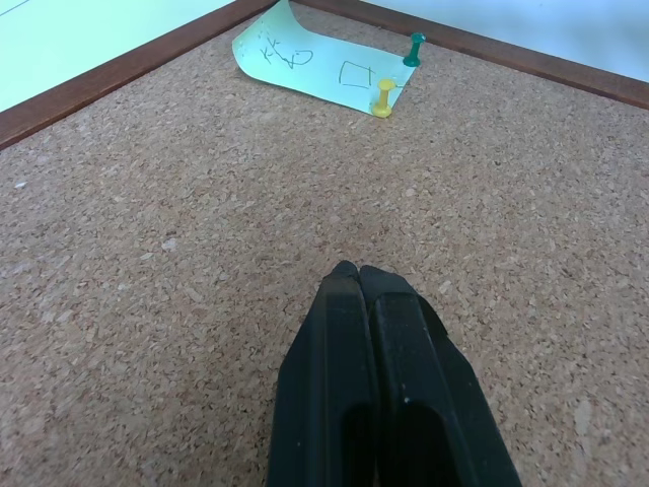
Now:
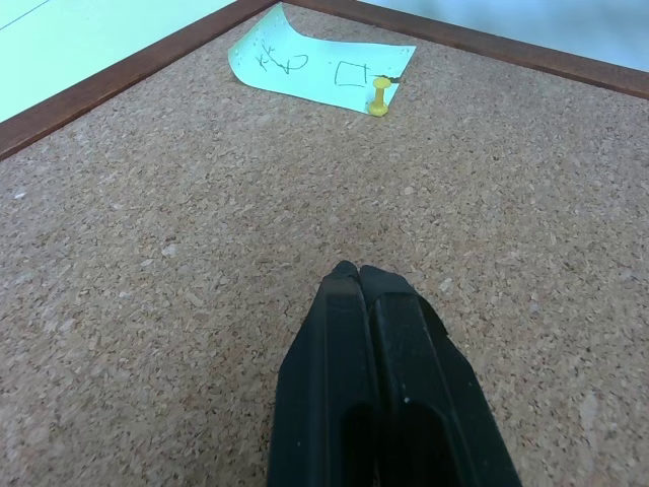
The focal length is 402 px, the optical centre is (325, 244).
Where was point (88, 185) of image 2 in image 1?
[89, 176]
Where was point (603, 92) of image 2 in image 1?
[605, 101]
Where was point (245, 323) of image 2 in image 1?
[244, 319]
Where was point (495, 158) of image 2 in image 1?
[497, 163]
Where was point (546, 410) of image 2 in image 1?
[541, 414]
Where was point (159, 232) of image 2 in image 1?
[160, 226]
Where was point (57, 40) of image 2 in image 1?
[61, 30]
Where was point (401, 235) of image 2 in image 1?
[401, 237]
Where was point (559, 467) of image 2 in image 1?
[552, 471]
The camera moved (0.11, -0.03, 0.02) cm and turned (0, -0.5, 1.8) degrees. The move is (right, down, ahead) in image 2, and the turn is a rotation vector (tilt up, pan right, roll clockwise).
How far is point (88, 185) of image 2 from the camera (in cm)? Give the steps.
Match in image 1: (89, 176)
Lens distortion: small
With the camera's turn undone = (89, 176) rotated by (0, 0.5, -1.8) degrees = (92, 184)
Parallax in x = 92 − 88 = 4 px, too small to triangulate
Depth ≈ 13.3 cm
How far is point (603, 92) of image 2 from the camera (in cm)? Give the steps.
Match in image 1: (605, 101)
Lens distortion: small
With the camera's turn undone = (605, 101) rotated by (0, 0.5, -1.8) degrees = (606, 91)
Parallax in x = 606 − 603 = 3 px, too small to triangulate
Depth ≈ 16.7 cm
